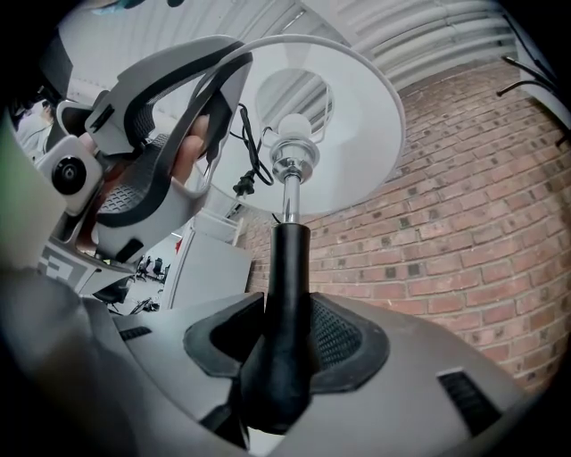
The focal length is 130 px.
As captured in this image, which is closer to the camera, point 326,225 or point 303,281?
point 303,281

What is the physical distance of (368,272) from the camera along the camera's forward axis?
1.474 feet

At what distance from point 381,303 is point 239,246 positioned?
5.245 ft

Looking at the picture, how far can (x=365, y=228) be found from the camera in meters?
0.528

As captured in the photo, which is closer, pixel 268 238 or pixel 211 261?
pixel 211 261

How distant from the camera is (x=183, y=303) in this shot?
0.671m

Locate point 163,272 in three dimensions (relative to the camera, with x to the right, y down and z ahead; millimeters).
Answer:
(-4650, 1749, 3913)

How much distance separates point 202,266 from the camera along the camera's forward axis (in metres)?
0.822

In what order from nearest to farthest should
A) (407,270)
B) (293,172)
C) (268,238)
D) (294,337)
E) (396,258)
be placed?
(294,337) → (293,172) → (407,270) → (396,258) → (268,238)

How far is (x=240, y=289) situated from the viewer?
0.960 metres

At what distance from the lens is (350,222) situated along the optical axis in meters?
0.601

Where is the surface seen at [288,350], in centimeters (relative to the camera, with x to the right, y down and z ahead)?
(0.2, 9.1, 7.9)

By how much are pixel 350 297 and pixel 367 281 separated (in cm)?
9.2

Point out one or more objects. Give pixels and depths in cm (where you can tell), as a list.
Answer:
- black stem (287,269): 9.7 cm
- loose cord (251,144)

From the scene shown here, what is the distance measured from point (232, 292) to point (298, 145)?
106.5 centimetres

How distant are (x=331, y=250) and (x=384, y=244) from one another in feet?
0.804

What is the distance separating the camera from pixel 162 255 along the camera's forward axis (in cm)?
406.9

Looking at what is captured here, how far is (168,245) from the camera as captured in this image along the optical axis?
4.313m
